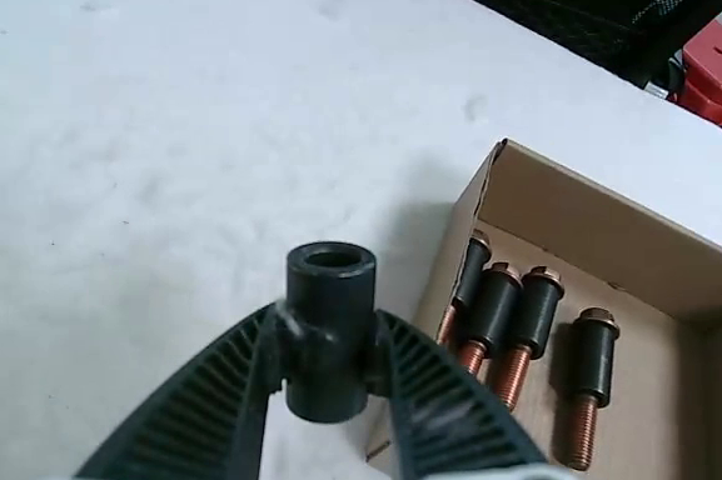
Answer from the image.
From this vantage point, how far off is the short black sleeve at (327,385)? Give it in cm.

12.8 centimeters.

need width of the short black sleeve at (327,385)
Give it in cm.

That'd be about 2.2 centimeters.

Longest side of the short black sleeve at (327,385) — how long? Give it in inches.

Around 1.7 inches, longest side.

